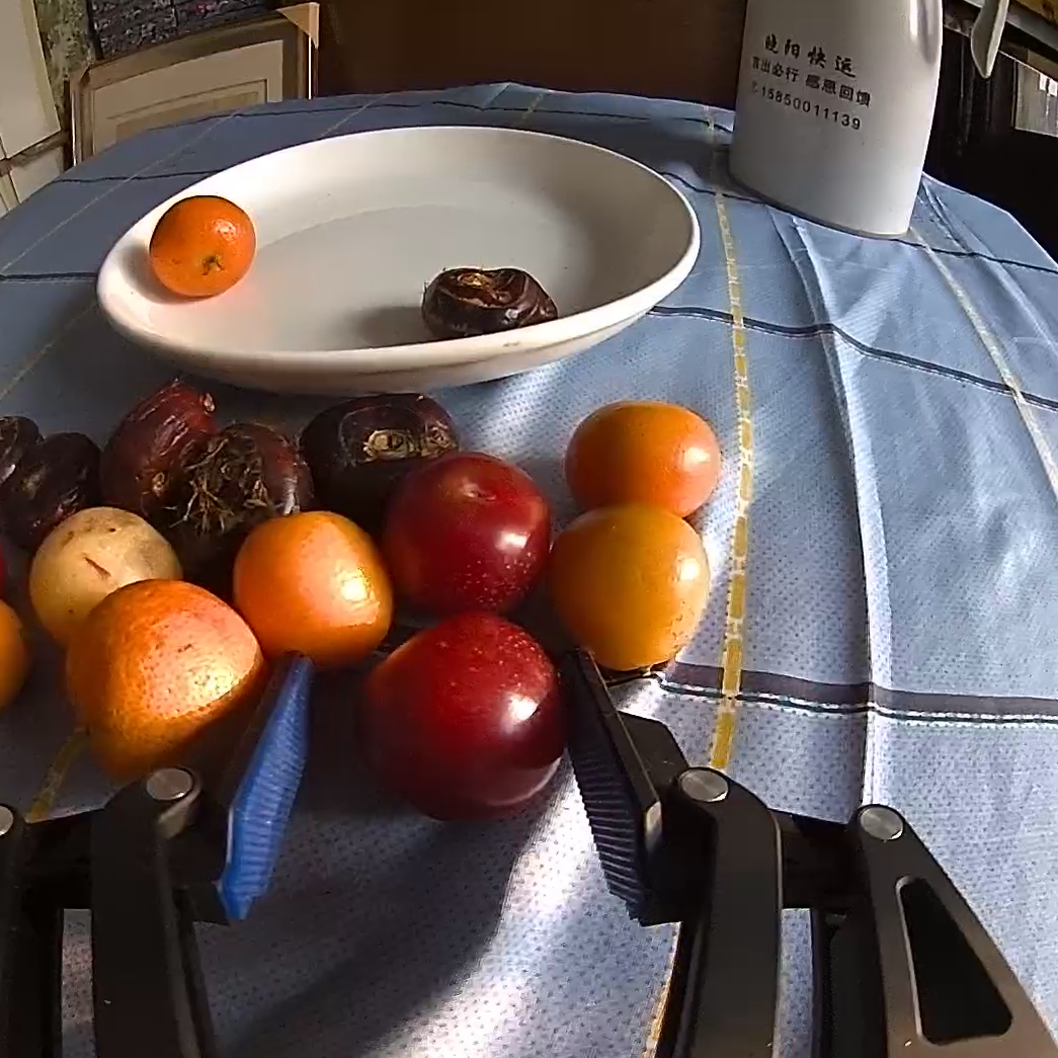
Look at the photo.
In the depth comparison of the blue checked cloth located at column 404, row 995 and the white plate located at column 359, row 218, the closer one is the blue checked cloth.
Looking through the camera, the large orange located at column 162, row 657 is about 10 cm away.
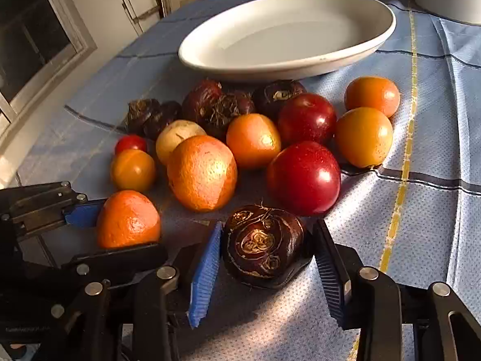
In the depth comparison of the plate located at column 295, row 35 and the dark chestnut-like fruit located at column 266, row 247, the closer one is the dark chestnut-like fruit.
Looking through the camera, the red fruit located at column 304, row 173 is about 12 cm away.
